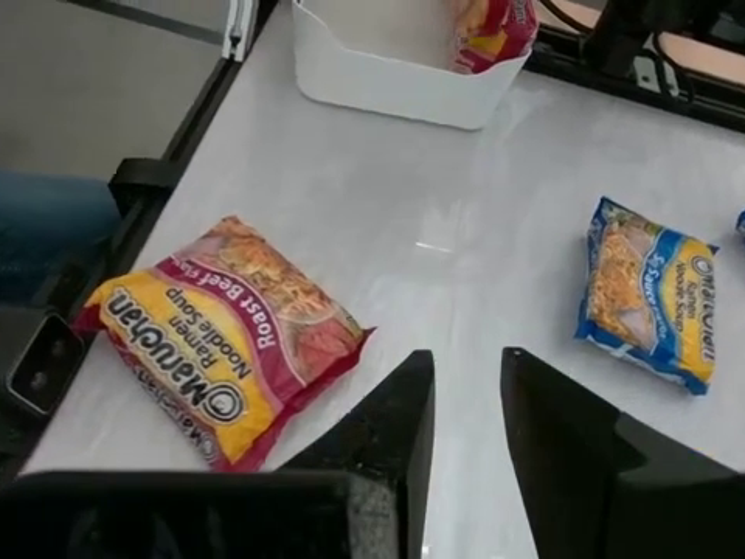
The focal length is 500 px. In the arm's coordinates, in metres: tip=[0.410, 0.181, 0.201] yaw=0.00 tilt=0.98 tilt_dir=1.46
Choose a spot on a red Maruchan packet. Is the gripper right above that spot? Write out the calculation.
Red Maruchan packet: pixel (233, 336)
Spot straight below the gripper: (373, 522)
Offset right in the image ~ -0.085 m
Offset up in the image ~ 0.081 m
Image right, in the arm's axes = (cos(yaw), sin(yaw)) = (cos(0.00), sin(0.00)) = (1.000, 0.000)
Image up, in the arm's axes = (-sin(yaw), cos(yaw)) = (0.000, 1.000)
Move = offset right * image right + offset up * image up = -0.085 * (1.000, 0.000) + 0.081 * (0.000, 1.000) = (-0.085, 0.081) m
Target = tip + move = (0.410, 0.181) + (-0.085, 0.081) = (0.325, 0.262) m
Distance to move = sqrt((-0.085)**2 + 0.081**2) = 0.117 m
Lined up (within 0.02 m)? 0.117 >= 0.02, so no
